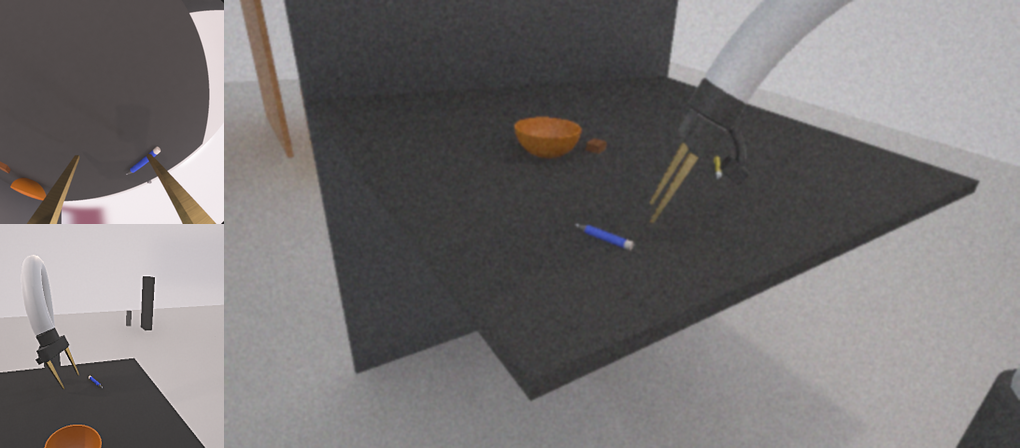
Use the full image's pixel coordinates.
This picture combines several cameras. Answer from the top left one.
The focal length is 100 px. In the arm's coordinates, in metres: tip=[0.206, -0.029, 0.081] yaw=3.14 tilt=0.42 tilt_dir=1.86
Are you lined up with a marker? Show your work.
Marker: pixel (143, 160)
Spot straight below the gripper: (111, 144)
Offset right in the picture ≈ 0.059 m
Offset up in the picture ≈ -0.050 m
Picture right, in the arm's axes = (cos(yaw), sin(yaw)) = (cos(3.14), sin(3.14)) = (-1.000, 0.002)
Picture up, in the arm's axes = (-sin(yaw), cos(yaw)) = (-0.002, -1.000)
Move = offset right × picture right + offset up × picture up = 0.059 × (-1.000, 0.002) + (-0.050) × (-0.002, -1.000) = (-0.059, 0.050) m
Target = tip + move = (0.206, -0.029) + (-0.059, 0.050) = (0.147, 0.021) m
Distance to move = √((-0.059)² + 0.050²) = 0.077 m
Lined up (within 0.02 m)? 0.077 ≥ 0.02, so no
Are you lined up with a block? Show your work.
Block: pixel (6, 166)
Spot straight below the gripper: (111, 144)
Offset right in the picture ≈ -0.276 m
Offset up in the picture ≈ -0.102 m
Picture right, in the arm's axes = (cos(yaw), sin(yaw)) = (cos(3.14), sin(3.14)) = (-1.000, 0.002)
Picture up, in the arm's axes = (-sin(yaw), cos(yaw)) = (-0.002, -1.000)
Move = offset right × picture right + offset up × picture up = -0.276 × (-1.000, 0.002) + (-0.102) × (-0.002, -1.000) = (0.276, 0.101) m
Target = tip + move = (0.206, -0.029) + (0.276, 0.101) = (0.482, 0.072) m
Distance to move = √(0.276² + 0.101²) = 0.294 m
Lined up (within 0.02 m)? 0.294 ≥ 0.02, so no
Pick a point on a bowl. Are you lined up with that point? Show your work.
Bowl: pixel (29, 188)
Spot straight below the gripper: (111, 144)
Offset right in the picture ≈ -0.213 m
Offset up in the picture ≈ -0.151 m
Picture right, in the arm's axes = (cos(yaw), sin(yaw)) = (cos(3.14), sin(3.14)) = (-1.000, 0.002)
Picture up, in the arm's axes = (-sin(yaw), cos(yaw)) = (-0.002, -1.000)
Move = offset right × picture right + offset up × picture up = -0.213 × (-1.000, 0.002) + (-0.151) × (-0.002, -1.000) = (0.213, 0.151) m
Target = tip + move = (0.206, -0.029) + (0.213, 0.151) = (0.419, 0.122) m
Distance to move = √(0.213² + 0.151²) = 0.261 m
Lined up (within 0.02 m)? 0.261 ≥ 0.02, so no
